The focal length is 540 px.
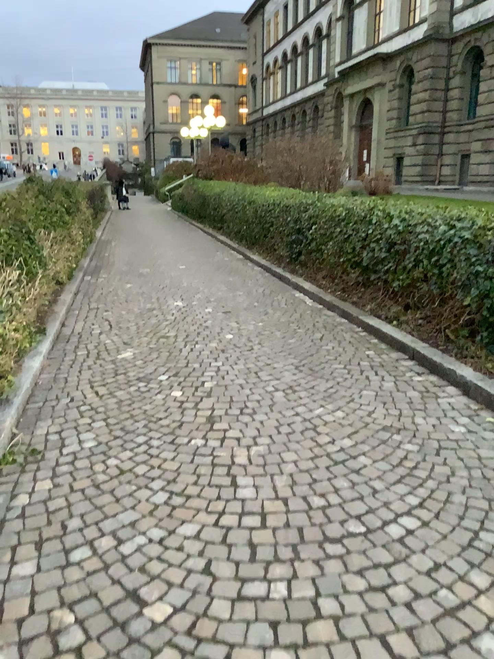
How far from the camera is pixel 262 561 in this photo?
214 cm

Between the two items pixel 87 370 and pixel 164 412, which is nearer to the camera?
pixel 164 412

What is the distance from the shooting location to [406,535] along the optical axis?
7.50 feet

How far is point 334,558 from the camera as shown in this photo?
7.07 feet

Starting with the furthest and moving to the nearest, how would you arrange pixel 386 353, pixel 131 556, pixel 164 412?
pixel 386 353 → pixel 164 412 → pixel 131 556

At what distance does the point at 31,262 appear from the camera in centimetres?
498

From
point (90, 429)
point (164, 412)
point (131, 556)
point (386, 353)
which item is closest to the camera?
point (131, 556)

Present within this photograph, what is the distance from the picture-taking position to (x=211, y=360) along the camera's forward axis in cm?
451

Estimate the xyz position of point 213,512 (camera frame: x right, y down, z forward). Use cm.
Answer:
(-15, 86, 247)

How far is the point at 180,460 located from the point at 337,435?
0.94 metres

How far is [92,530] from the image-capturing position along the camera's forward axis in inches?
92.3

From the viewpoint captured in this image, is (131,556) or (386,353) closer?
(131,556)

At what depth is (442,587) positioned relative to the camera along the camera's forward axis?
6.55ft

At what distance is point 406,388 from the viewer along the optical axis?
390cm

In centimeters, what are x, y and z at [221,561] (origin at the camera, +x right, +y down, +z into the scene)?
(-10, 94, 215)

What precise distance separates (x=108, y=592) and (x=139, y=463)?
941 millimetres

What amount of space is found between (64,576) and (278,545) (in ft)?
2.76

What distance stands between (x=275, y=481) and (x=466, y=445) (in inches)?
45.4

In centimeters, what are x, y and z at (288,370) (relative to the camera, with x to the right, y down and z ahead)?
(33, 38, 428)

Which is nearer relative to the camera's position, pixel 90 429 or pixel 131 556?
pixel 131 556

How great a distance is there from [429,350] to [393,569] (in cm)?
266

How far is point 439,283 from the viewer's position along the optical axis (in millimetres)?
4781

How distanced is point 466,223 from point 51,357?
377 centimetres
